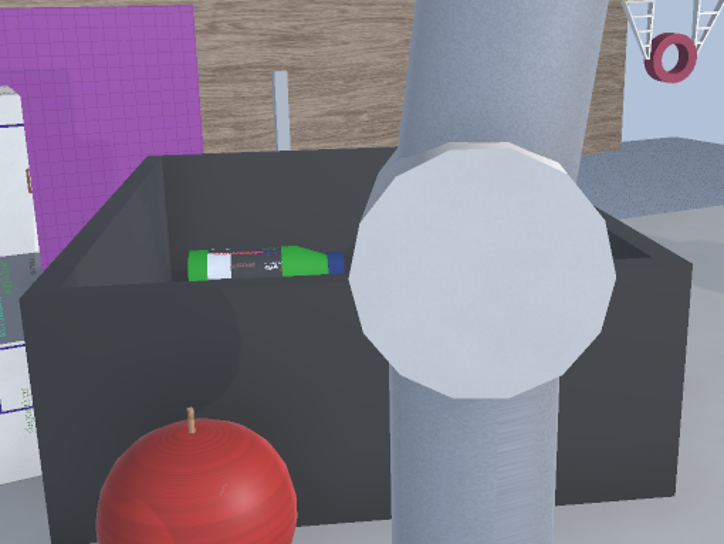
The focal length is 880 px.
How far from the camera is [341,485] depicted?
1.365 feet

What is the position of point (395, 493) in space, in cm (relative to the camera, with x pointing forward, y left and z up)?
(26.5, -1.0, -6.6)

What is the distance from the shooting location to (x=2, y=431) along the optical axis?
1.501 ft

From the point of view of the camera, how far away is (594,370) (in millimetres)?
412

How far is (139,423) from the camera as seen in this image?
39.7 centimetres

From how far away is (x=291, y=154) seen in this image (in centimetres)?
75.6

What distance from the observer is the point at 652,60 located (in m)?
0.916

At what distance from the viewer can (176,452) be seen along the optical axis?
0.341 m

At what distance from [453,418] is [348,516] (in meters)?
0.201

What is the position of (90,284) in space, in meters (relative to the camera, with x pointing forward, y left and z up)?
(0.452, 0.139, -0.006)

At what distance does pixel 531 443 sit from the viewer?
243mm

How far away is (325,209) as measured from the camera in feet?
2.535

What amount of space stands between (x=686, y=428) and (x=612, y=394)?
11.6 centimetres

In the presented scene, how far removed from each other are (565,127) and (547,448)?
0.300 feet

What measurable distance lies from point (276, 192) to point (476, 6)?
56.5 centimetres

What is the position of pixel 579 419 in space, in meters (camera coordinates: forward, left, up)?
(0.419, -0.104, -0.070)
